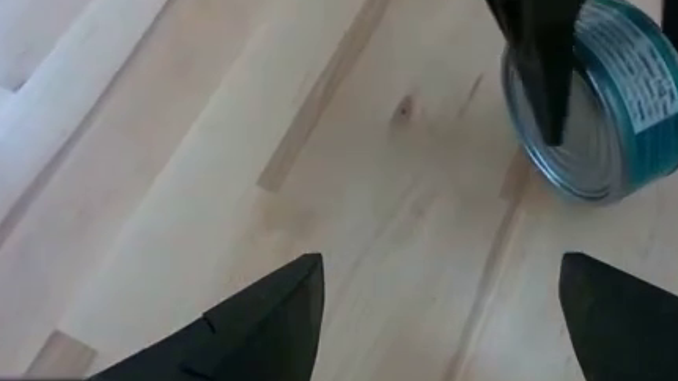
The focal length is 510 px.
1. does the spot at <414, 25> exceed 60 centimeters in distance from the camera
no
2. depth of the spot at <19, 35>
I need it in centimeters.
approximately 28.5 centimeters
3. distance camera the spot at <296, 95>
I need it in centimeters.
approximately 26.6 centimeters
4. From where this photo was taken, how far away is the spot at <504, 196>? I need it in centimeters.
approximately 24.2 centimeters
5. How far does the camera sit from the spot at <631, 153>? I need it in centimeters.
approximately 17.1 centimeters
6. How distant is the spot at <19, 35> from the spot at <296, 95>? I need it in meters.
approximately 0.150 meters
